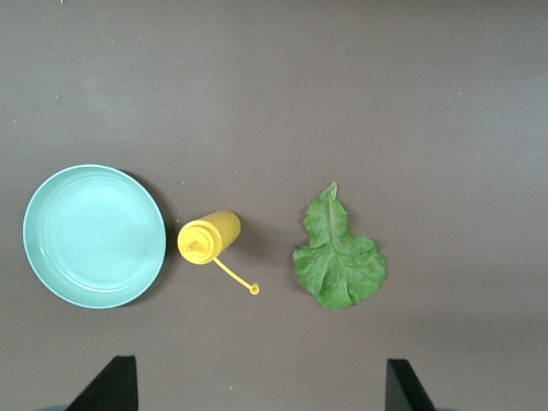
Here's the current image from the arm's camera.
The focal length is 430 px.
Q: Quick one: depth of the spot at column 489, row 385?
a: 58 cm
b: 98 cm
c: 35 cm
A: a
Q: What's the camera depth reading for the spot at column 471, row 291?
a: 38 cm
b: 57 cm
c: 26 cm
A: b
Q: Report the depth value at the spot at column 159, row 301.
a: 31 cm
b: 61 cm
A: b
